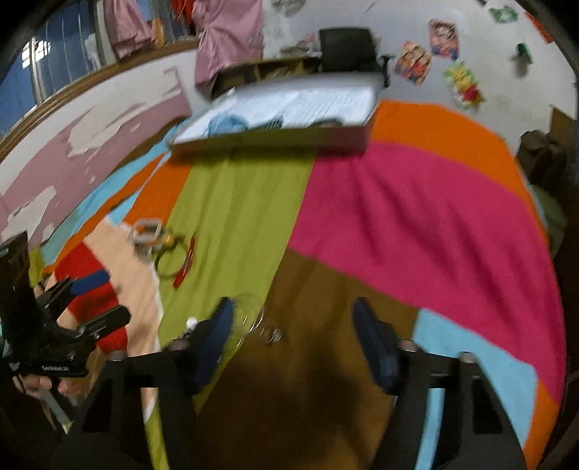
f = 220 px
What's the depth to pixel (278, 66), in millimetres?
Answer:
1036 mm or so.
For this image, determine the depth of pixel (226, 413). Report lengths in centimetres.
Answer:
Somewhere near 13.6 cm.
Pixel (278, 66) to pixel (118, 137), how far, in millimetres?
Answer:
Around 989 mm, point to point.
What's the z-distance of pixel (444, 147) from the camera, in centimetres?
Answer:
Maybe 20.0 cm.
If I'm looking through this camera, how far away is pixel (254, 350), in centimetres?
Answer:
Roughly 17.4 cm from the viewpoint.
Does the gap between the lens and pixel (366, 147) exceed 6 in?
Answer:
yes
